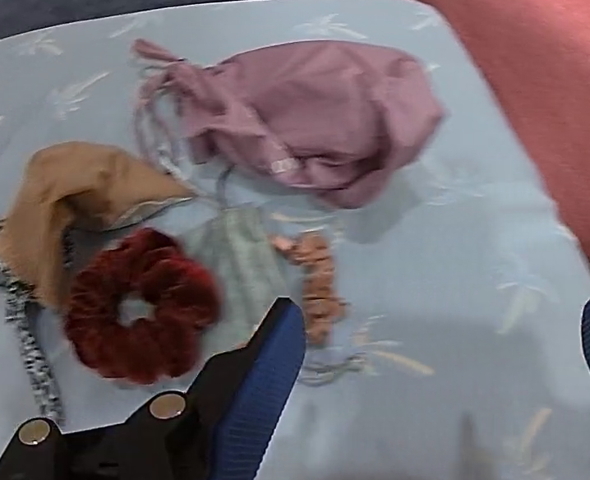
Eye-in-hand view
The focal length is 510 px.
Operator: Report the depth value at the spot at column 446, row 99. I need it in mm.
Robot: roughly 341mm
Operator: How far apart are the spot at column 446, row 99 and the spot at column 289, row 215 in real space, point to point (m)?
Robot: roughly 0.149m
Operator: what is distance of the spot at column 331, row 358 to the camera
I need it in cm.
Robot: roughly 24.9cm
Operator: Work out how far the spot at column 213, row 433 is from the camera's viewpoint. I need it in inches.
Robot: roughly 3.3in
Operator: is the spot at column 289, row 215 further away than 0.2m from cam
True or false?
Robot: true
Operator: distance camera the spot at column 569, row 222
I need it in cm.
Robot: roughly 43.4cm
